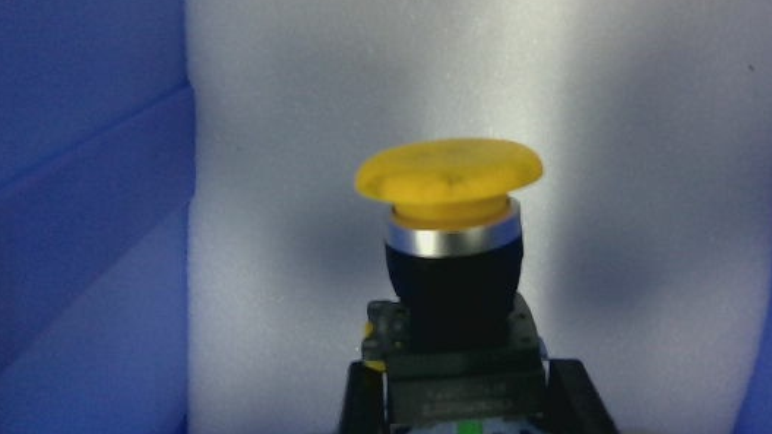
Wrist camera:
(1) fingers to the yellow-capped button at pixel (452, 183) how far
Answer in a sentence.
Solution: The Euclidean distance from the gripper fingertips to the yellow-capped button at pixel (452, 183) is 5.4 centimetres.
